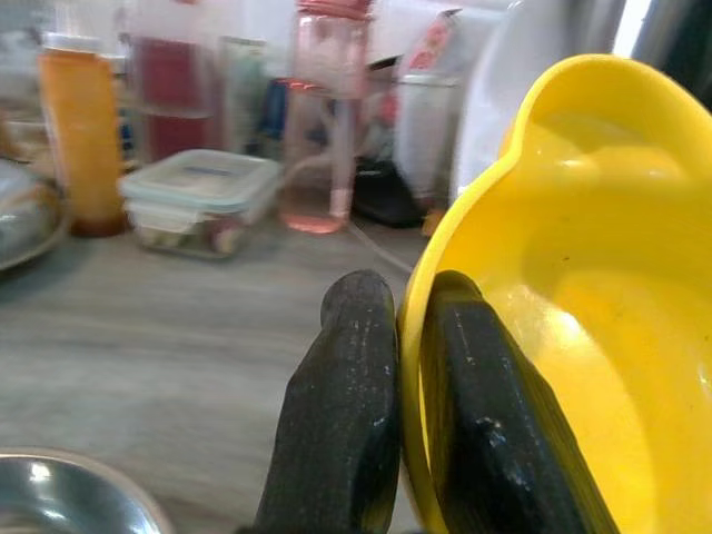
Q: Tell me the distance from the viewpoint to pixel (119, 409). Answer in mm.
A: I'd say 226 mm.
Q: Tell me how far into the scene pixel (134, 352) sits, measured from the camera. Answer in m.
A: About 0.267 m.
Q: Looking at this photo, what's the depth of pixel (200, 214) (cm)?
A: Roughly 35.9 cm.
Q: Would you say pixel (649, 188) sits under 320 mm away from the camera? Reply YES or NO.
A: YES
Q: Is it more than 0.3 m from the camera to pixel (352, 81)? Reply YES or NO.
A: YES
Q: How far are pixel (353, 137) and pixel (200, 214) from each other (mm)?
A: ~176 mm
